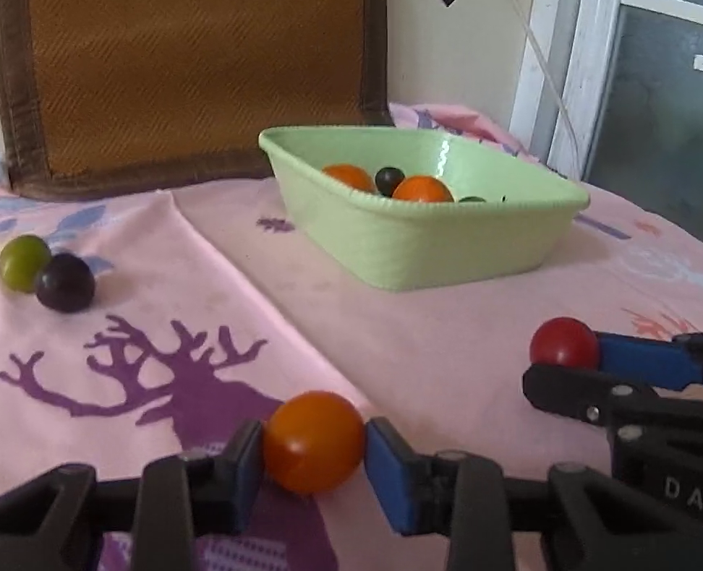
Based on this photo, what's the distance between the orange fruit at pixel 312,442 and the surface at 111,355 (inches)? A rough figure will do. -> Around 4 inches.
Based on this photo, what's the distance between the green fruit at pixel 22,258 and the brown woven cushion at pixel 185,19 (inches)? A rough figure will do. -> Around 12 inches.
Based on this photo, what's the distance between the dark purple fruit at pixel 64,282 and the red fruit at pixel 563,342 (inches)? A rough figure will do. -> Around 8 inches.
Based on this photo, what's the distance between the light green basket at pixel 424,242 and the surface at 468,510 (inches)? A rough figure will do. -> Around 7 inches.
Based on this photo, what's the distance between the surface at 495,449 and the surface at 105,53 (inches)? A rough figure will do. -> Around 17 inches.
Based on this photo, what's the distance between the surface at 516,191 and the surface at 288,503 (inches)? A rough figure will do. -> Around 11 inches.
